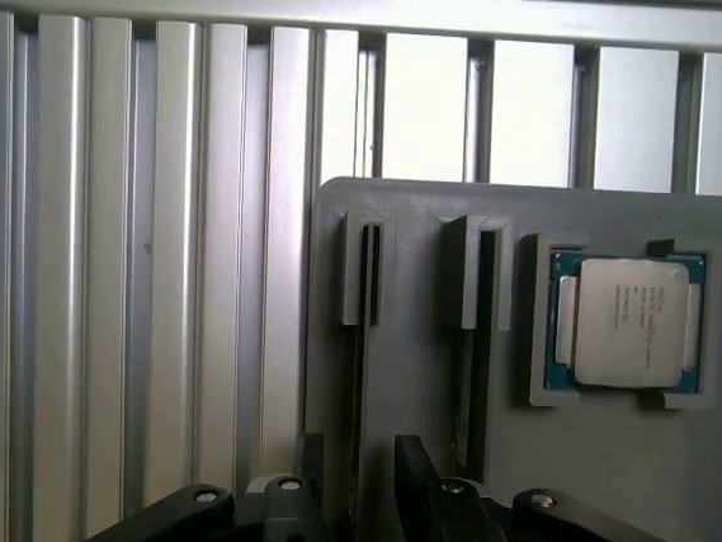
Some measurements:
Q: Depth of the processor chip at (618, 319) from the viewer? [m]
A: Its depth is about 0.163 m.
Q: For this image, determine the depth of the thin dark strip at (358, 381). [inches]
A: Roughly 6.4 in.
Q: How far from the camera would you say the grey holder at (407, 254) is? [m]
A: About 0.174 m from the camera.
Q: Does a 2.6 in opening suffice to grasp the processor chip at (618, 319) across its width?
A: Yes
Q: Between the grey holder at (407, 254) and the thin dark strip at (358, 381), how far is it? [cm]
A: About 4.8 cm, straight-line.
